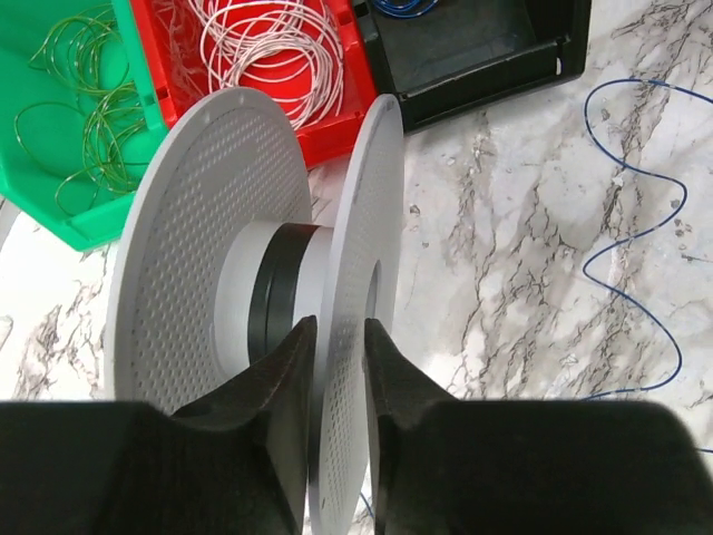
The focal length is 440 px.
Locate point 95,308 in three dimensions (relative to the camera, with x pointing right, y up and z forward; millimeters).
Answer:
(-216, -29, 353)

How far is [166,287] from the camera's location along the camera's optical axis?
14.5 cm

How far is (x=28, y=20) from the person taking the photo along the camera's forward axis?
11.87 inches

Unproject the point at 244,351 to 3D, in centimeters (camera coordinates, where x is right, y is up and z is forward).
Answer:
(-4.7, -3.2, 17.8)

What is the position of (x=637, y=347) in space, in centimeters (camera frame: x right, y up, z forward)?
(18.3, -4.9, 28.5)

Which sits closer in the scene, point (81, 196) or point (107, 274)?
point (81, 196)

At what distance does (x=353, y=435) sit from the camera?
0.163 m

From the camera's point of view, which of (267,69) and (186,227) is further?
(267,69)

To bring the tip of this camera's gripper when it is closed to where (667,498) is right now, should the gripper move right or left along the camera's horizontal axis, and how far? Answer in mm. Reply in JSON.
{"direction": "right", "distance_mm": 27}

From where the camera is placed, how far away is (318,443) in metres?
0.117

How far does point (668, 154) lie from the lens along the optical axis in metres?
0.278

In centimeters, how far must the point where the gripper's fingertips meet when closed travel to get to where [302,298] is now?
2.8

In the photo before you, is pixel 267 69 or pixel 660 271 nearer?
pixel 660 271

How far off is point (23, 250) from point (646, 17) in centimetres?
49.7

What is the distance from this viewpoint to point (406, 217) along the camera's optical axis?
1.009 feet

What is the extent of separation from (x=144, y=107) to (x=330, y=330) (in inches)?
8.32

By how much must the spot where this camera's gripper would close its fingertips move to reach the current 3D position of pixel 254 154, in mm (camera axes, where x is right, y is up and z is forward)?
(-40, 71, 42)

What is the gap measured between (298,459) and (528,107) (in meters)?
0.280

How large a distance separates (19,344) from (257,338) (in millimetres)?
316

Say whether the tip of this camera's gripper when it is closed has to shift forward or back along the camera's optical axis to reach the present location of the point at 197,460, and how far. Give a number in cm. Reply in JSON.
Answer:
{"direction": "back", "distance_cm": 10.5}

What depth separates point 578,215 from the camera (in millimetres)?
288

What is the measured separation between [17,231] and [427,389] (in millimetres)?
415

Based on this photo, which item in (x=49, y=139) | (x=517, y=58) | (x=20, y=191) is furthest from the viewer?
(x=49, y=139)

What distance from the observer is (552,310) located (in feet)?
0.962

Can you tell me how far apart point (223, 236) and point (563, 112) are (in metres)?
0.240

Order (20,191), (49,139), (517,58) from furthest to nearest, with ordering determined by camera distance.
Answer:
(49,139)
(20,191)
(517,58)

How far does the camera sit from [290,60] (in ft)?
1.017
